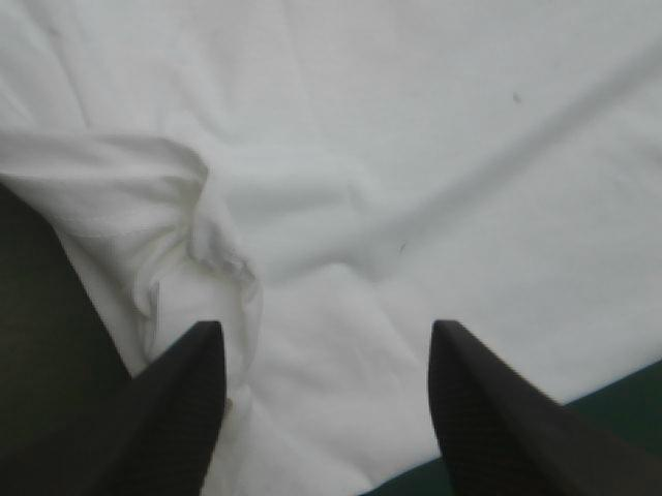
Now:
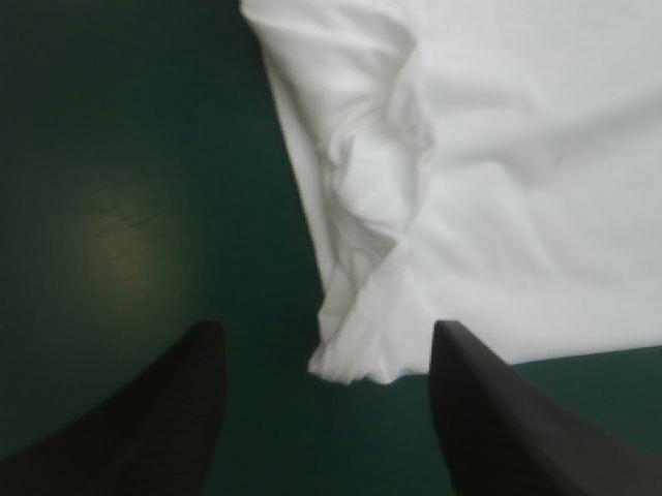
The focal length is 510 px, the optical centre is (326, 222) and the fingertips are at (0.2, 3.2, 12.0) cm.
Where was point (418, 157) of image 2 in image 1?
[241, 294]
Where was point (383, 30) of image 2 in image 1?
[168, 154]
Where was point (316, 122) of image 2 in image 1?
[112, 268]
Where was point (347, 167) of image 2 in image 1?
[158, 319]
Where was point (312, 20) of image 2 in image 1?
[77, 161]
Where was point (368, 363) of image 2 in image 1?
out of view
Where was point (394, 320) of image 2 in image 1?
[250, 481]
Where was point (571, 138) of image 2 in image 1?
[412, 223]
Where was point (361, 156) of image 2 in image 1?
[172, 303]
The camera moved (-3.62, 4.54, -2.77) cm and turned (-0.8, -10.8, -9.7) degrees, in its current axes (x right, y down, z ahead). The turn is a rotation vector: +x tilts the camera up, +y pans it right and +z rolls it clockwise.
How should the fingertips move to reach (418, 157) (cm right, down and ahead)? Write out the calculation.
In image 1: (241, 294)
Lens distortion: small
Corrected for the turn = (241, 294) rotated by (0.8, 10.8, 9.7) degrees = (327, 279)
Shift in y = 279 − 157 = 122 px
Pixels from centre = 279 − 222 = 57 px
Depth = (focal length × move down − pixels from centre × move ahead) ÷ shift = (510 × 4.54 − 57 × (-2.77)) ÷ 122 = (2315.4 − (-157.89)) ÷ 122 = 2473.29 ÷ 122 = 20.3 cm
Right of the camera = (x − centre x) × depth ÷ focal length = (418 − 326) × 20.3 ÷ 510 = 3.7 cm
Down from the camera = (y − centre y) × depth ÷ focal length = (157 − 222) × 20.3 ÷ 510 = -2.6 cm
Offset = (right, down, depth) − fingertips = (3.7, -2.6, 20.3) − (0.2, 3.2, 12.0) = (3.5, -5.8, 8.3) cm
Between the fingers? no
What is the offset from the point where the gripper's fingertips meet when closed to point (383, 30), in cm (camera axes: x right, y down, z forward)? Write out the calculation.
In image 1: (168, 154)
Lens distortion: small
Corrected for the turn = (168, 154) rotated by (0.8, 10.8, 9.7) degrees = (282, 133)
Shift in y = 133 − 30 = 103 px
Pixels from centre = 133 − 222 = -89 px
Depth = (focal length × move down − pixels from centre × move ahead) ÷ shift = (510 × 4.54 − (-89) × (-2.77)) ÷ 103 = (2315.4 − 246.53) ÷ 103 = 2068.87 ÷ 103 = 20.1 cm
Right of the camera = (x − centre x) × depth ÷ focal length = (383 − 326) × 20.1 ÷ 510 = 2.2 cm
Down from the camera = (y − centre y) × depth ÷ focal length = (30 − 222) × 20.1 ÷ 510 = -7.6 cm
Offset = (right, down, depth) − fingertips = (2.2, -7.6, 20.1) − (0.2, 3.2, 12.0) = (2.0, -10.8, 8.1) cm
Between the fingers? no
